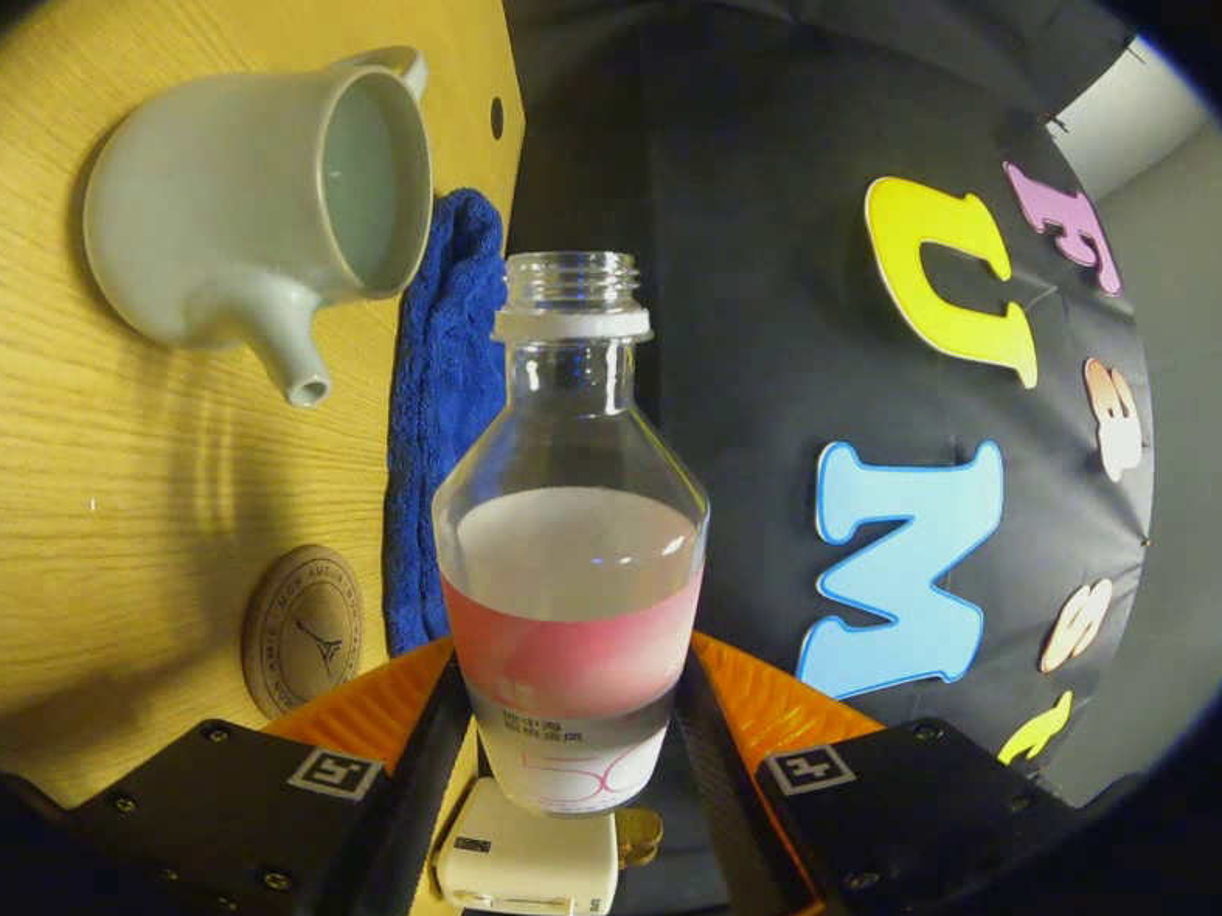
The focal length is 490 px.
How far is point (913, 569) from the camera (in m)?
0.46
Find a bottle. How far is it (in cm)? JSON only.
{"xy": [569, 500], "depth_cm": 8.6}
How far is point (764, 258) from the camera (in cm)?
53.6
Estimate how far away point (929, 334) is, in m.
0.50
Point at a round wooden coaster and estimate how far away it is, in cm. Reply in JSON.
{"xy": [306, 614], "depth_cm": 17.1}
